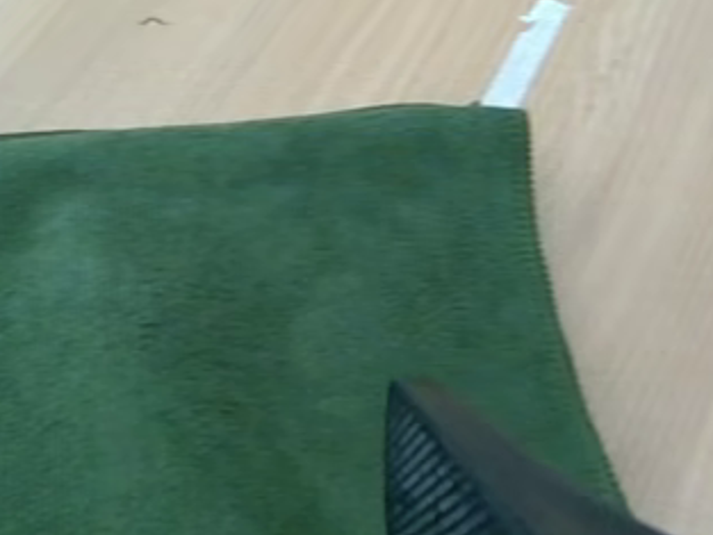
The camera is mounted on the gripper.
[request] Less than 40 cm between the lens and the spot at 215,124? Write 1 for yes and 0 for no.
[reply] 1
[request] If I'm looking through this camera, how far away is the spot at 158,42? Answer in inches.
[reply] 12.5 in.
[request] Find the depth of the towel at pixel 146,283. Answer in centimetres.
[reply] 27.3 cm.
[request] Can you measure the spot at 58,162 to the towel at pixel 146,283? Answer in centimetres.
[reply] 5.2 cm.
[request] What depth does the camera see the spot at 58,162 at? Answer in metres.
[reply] 0.282 m.
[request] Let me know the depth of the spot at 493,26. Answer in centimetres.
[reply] 33.9 cm.
